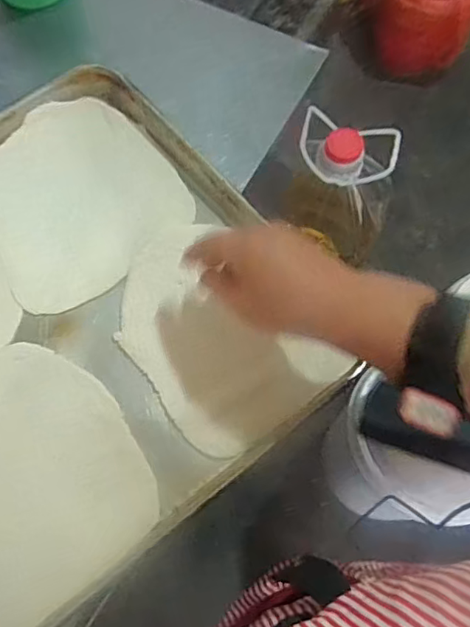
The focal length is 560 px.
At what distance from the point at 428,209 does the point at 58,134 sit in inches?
51.87

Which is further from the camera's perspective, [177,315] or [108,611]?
[108,611]

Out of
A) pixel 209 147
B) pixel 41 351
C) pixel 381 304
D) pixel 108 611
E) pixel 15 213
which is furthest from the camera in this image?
pixel 108 611

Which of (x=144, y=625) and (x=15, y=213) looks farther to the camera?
(x=144, y=625)

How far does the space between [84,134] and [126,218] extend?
0.344 feet

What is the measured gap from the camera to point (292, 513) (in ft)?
4.158

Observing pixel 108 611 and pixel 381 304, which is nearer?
pixel 381 304

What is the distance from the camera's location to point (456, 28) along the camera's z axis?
1596mm

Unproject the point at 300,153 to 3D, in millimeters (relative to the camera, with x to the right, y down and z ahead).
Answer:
(112, -282, 1044)

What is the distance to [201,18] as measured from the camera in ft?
2.427

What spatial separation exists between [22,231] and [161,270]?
13.6 centimetres

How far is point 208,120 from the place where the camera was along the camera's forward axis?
2.226 ft

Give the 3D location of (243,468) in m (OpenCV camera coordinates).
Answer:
(0.005, 0.119, 0.416)

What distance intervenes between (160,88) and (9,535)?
538mm

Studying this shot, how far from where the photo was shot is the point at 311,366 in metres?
0.469

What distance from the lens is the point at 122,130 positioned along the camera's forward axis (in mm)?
560

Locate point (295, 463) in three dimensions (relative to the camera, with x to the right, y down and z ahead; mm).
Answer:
(137, 352, 1285)

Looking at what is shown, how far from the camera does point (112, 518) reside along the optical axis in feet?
1.362

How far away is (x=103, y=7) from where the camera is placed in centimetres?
73.5

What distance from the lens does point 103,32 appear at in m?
0.719

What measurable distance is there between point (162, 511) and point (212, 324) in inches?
6.37

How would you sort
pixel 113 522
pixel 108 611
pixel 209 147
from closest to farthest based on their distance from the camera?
pixel 113 522 → pixel 209 147 → pixel 108 611

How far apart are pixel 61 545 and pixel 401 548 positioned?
0.918m
